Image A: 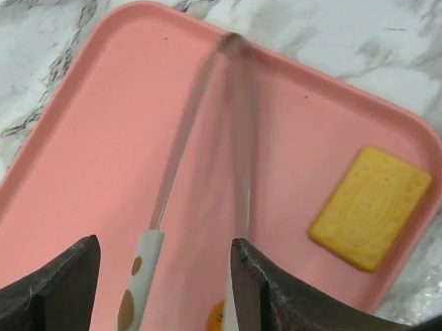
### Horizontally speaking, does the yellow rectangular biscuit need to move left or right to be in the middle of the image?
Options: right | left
left

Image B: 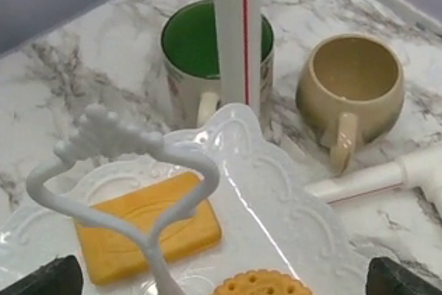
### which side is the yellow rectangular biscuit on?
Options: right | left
left

